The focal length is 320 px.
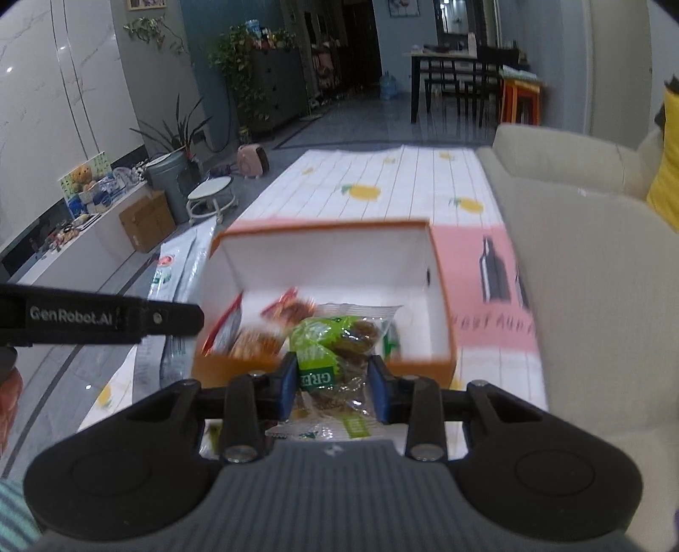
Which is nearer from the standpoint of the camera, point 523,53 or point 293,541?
point 293,541

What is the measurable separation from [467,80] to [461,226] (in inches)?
137.35

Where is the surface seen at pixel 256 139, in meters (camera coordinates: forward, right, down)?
(2.885, -0.794, -1.481)

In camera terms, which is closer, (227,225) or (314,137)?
(227,225)

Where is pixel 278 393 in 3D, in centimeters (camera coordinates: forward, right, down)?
(9.5, -1.8, 3.3)

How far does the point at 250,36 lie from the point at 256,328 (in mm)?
3058

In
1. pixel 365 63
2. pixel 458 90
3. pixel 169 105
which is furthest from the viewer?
pixel 365 63

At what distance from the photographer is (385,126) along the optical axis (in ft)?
9.122

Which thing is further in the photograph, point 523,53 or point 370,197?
point 523,53

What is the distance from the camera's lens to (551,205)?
586 millimetres

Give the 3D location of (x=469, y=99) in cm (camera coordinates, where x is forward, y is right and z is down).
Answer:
(315.9, 164.4, -229.9)

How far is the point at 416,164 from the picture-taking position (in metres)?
0.812

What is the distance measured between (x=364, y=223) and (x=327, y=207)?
1.018 feet

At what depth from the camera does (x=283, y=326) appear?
0.417 metres

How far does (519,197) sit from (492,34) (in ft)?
13.730

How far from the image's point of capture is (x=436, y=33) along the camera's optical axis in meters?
3.354

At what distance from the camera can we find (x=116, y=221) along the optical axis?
1.386 m

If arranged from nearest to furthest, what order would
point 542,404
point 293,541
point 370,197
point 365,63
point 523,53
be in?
point 293,541 < point 542,404 < point 370,197 < point 523,53 < point 365,63

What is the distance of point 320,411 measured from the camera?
12.9cm

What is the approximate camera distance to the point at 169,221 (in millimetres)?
1585

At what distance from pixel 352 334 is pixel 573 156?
3.266ft

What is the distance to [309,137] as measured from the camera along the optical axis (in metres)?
2.731

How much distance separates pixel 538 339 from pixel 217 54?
2.982m
